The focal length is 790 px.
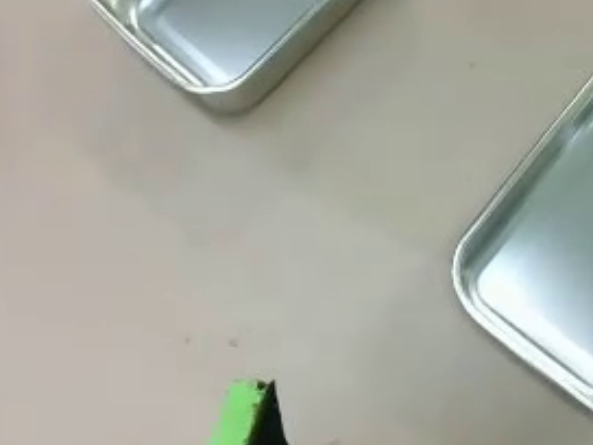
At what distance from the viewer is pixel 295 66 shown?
455 mm

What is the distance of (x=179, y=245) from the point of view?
44.4 cm

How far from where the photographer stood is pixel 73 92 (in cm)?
47.5

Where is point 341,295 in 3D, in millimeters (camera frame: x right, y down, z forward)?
(24, 40, 425)

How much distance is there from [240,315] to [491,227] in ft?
0.472

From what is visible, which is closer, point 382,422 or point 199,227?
point 382,422

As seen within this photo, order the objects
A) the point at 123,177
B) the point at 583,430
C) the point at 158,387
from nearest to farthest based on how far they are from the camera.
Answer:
the point at 583,430, the point at 158,387, the point at 123,177

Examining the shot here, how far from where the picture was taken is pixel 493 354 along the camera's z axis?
40.7 cm

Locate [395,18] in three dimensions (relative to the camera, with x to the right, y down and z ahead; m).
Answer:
(0.057, -0.121, 0.455)

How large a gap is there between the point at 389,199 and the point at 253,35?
12.9 cm

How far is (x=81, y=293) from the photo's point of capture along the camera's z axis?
447 mm

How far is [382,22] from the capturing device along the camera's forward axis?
45.5 cm

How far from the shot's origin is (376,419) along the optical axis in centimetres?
40.9

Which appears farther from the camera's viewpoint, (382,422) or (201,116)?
(201,116)

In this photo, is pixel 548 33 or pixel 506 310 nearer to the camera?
pixel 506 310

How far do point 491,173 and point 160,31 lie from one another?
8.61 inches

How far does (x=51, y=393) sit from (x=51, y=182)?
12.4cm

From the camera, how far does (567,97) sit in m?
0.428

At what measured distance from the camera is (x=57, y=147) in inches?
18.43

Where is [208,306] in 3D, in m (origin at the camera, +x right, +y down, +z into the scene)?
(-0.050, 0.046, 0.434)

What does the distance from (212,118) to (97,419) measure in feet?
0.606

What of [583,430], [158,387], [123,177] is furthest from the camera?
[123,177]

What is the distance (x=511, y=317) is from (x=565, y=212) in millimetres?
66
